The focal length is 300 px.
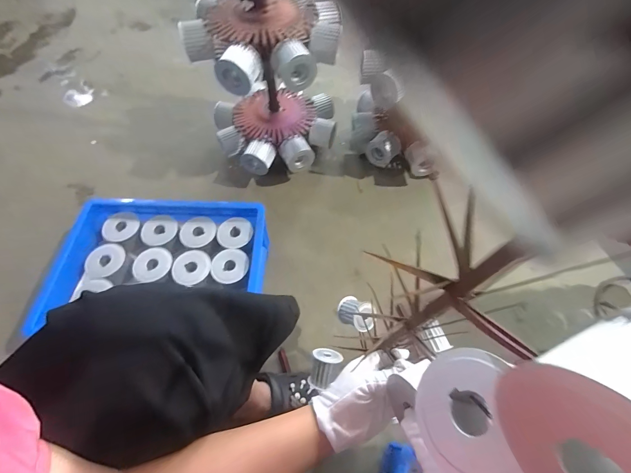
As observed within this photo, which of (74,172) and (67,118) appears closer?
(74,172)

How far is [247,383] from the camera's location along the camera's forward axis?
0.451 m

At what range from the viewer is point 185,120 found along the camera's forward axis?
3.475 ft

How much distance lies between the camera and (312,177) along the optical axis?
0.897m

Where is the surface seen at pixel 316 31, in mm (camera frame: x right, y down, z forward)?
(3, -420, 618)

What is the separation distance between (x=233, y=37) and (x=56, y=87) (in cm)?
89.3

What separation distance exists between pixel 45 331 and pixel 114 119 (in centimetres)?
105.4

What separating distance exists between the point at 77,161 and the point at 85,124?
0.161 meters

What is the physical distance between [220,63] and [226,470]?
630 millimetres

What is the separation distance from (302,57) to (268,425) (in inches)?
23.58

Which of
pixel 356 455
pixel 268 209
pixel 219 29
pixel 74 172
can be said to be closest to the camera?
pixel 356 455

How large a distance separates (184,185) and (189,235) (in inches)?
11.49

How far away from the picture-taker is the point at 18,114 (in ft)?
3.372

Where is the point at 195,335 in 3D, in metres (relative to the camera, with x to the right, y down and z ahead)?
(-0.103, 0.085, 0.259)

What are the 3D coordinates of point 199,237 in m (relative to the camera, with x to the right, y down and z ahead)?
(-0.253, 0.003, 0.655)

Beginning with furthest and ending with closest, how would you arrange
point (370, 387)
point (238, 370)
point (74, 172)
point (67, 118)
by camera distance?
point (67, 118)
point (74, 172)
point (238, 370)
point (370, 387)

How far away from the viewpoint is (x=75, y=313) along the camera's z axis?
0.240 m

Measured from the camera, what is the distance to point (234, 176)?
900 mm

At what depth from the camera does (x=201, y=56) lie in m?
0.655

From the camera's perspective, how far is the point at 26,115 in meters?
1.047

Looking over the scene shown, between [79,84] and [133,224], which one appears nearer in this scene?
[133,224]

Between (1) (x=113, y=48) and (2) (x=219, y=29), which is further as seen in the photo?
(1) (x=113, y=48)

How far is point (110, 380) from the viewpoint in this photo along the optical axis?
0.220 meters
